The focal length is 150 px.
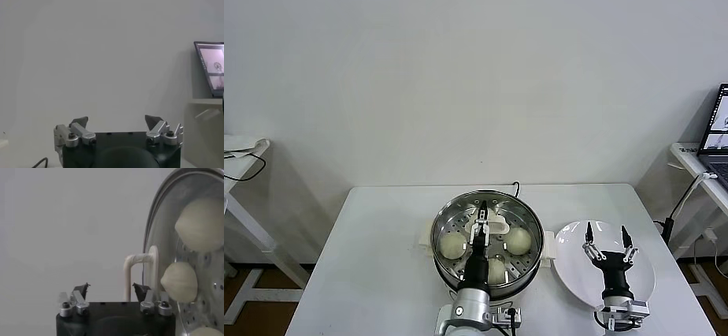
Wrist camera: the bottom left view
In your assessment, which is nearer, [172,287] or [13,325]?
[172,287]

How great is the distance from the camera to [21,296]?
53.3 centimetres

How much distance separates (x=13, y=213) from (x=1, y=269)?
0.689 ft

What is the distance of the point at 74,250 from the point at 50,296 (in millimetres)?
194

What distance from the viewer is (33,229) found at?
54.0 centimetres

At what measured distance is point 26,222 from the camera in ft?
1.76

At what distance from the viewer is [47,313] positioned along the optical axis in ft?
1.77

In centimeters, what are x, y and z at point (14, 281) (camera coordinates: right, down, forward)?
(-36.0, 10.9, 53.1)

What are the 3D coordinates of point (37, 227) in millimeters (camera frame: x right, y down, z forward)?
(-276, -89, 542)

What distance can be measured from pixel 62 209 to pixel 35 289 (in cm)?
31.7

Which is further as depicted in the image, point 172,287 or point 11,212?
point 11,212

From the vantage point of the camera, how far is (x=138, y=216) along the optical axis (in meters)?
0.60

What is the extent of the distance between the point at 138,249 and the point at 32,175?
0.49 m

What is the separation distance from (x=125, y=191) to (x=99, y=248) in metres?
0.24

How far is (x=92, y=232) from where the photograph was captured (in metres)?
0.57

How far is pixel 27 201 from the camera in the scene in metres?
0.54

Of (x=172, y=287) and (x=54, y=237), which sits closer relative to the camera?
(x=172, y=287)

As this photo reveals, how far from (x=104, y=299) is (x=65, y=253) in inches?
9.03

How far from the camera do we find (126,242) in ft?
1.94

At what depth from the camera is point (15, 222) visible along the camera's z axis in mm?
532

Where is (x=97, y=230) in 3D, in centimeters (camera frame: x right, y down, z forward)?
(-5.5, -8.2, 57.8)
